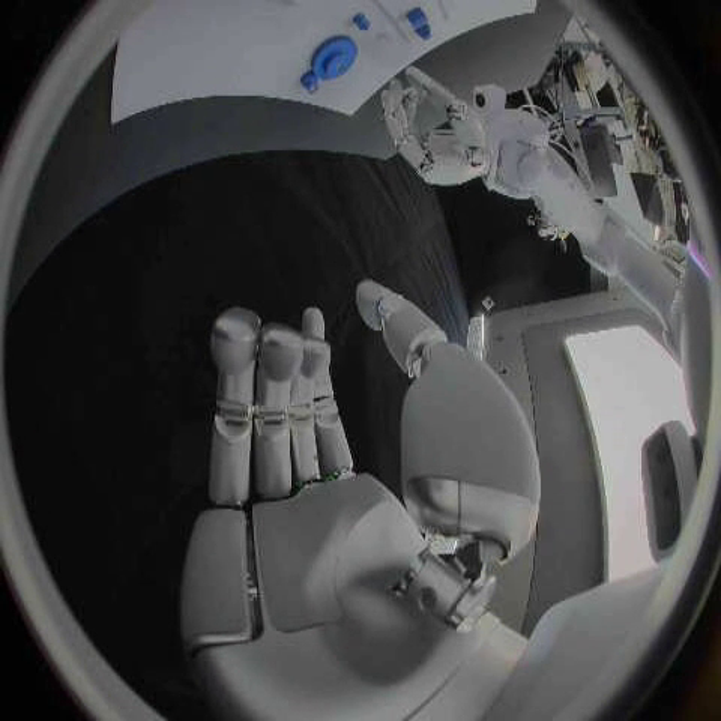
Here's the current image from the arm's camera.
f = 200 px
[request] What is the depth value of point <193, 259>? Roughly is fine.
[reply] 20 cm.
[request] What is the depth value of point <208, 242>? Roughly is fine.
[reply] 22 cm.
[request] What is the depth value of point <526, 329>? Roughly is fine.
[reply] 220 cm.
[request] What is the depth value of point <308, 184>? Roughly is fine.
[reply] 37 cm.
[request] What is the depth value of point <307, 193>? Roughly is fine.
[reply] 37 cm.
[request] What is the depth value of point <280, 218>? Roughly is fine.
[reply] 32 cm.
